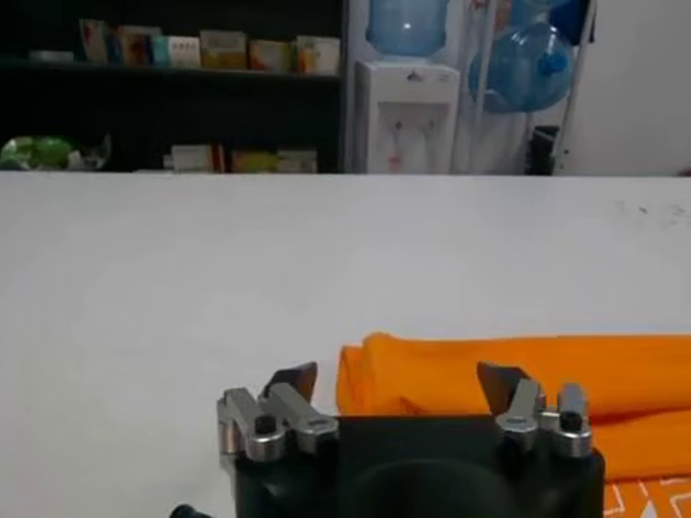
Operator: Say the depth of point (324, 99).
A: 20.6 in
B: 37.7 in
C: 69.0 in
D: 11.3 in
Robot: C
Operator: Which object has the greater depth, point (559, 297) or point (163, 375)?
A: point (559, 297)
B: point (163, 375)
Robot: A
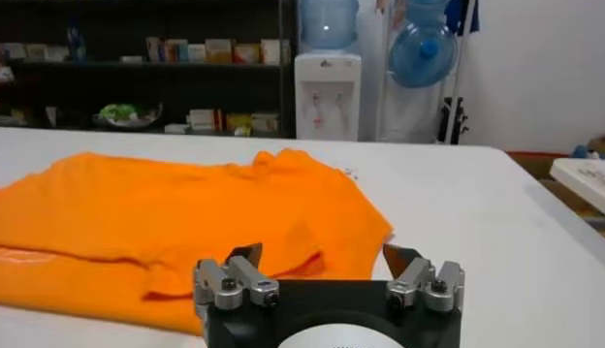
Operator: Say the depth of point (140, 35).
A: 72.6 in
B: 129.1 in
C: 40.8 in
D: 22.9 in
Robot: A
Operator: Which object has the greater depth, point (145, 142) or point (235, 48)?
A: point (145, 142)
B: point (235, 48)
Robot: B
